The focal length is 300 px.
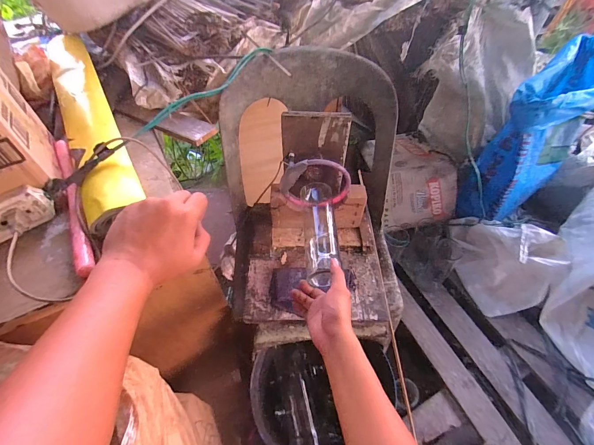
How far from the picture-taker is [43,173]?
0.386 m

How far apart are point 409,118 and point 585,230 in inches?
27.61

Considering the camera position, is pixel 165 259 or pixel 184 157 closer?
pixel 165 259

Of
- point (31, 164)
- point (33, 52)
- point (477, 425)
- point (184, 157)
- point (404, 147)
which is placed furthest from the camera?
point (184, 157)

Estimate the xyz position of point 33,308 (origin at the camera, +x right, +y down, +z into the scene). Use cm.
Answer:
(-29.1, 9.5, 33.3)

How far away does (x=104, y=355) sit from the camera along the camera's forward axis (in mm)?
223

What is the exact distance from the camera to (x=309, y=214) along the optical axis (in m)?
0.662

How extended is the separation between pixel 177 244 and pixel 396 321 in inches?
21.41

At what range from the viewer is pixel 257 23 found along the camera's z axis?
665 mm

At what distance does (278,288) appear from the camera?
0.640m

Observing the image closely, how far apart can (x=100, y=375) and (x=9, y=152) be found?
0.996 ft

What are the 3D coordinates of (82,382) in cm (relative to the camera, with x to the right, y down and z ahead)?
(-14.2, 10.6, 20.0)

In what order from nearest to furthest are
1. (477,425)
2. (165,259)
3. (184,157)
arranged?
(165,259) → (477,425) → (184,157)

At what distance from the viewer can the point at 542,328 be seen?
88.9 cm

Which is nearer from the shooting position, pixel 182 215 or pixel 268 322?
pixel 182 215

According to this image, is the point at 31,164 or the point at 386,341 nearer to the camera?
the point at 31,164

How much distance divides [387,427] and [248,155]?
81.0 cm

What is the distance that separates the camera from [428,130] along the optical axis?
1.191 meters

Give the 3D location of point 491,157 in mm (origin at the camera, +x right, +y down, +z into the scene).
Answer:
(587, -197, 911)

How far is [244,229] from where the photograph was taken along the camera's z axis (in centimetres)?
76.5

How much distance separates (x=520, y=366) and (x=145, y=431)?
37.94 inches

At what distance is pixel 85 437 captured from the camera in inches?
7.07

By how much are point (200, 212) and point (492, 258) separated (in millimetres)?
893
